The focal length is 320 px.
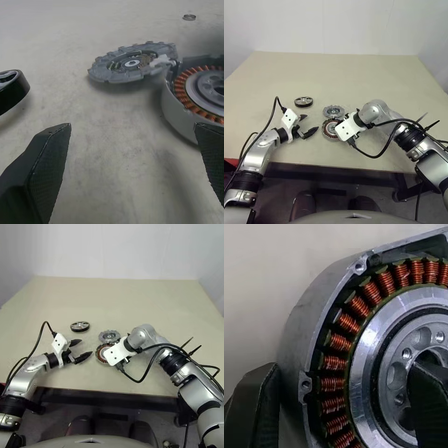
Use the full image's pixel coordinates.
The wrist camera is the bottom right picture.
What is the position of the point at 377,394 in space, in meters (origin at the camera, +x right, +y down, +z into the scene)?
(0.013, 0.019, 0.104)

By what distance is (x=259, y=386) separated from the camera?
0.249 feet

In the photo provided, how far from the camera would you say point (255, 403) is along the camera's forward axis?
71 mm

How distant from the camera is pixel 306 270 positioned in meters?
0.119

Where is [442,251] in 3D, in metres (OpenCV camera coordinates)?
(0.042, -0.033, 0.129)

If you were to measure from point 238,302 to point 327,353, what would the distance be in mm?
36

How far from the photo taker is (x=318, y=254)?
0.123 meters

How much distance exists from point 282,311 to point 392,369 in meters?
0.043

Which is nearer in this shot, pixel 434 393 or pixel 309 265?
pixel 434 393

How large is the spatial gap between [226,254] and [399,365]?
6.9 cm

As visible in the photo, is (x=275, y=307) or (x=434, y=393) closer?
(x=434, y=393)

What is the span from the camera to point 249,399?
0.236 ft

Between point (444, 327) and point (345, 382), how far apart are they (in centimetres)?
4.2

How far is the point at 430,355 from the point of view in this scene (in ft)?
0.376

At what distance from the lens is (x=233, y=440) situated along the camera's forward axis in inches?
2.48

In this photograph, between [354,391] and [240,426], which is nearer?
[240,426]

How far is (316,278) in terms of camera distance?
0.385ft

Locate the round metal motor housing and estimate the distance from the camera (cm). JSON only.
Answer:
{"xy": [368, 378], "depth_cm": 10.4}
